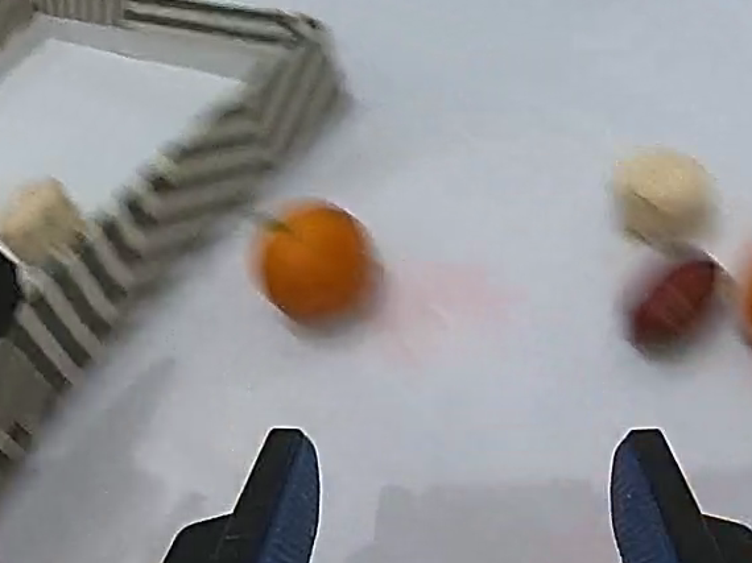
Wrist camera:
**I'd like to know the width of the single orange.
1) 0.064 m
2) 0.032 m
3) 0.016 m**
2)

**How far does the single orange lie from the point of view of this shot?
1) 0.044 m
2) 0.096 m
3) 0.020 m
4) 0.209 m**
4)

